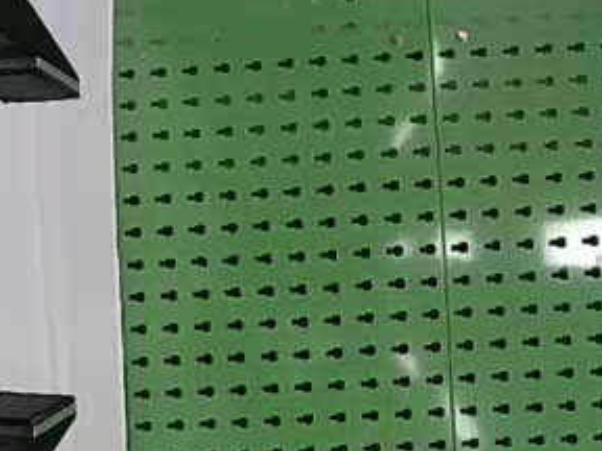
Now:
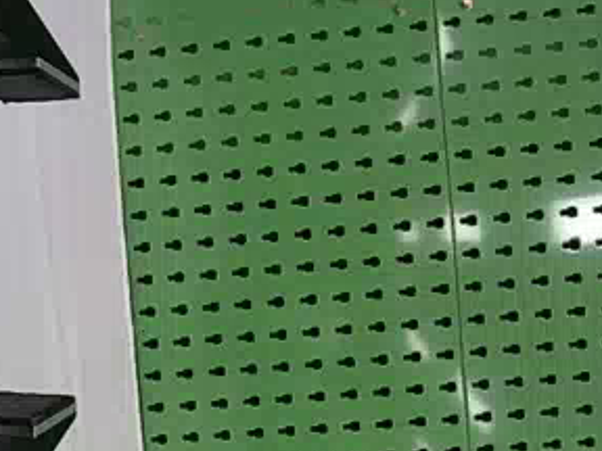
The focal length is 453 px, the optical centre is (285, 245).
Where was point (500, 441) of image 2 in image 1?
out of view
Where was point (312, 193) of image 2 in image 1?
[306, 216]
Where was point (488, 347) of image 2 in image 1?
[476, 374]
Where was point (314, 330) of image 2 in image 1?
[305, 353]
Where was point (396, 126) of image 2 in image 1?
[391, 152]
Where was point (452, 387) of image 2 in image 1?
[440, 412]
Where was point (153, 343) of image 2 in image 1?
[143, 361]
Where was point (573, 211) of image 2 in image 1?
[563, 242]
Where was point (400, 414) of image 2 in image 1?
[388, 438]
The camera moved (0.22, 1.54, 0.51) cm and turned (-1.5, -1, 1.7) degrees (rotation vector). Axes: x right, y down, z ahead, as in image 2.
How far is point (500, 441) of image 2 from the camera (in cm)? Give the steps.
In image 1: out of view, so can't triangulate
Estimated depth ~ 67.8 cm
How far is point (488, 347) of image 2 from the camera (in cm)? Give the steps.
In image 1: (476, 374)
Lens distortion: small
Corrected for the turn = (476, 374) rotated by (1.5, 1, -1.7) degrees = (488, 356)
Shift in y = 356 - 347 = 9 px, too small to triangulate
Estimated depth ~ 67.8 cm
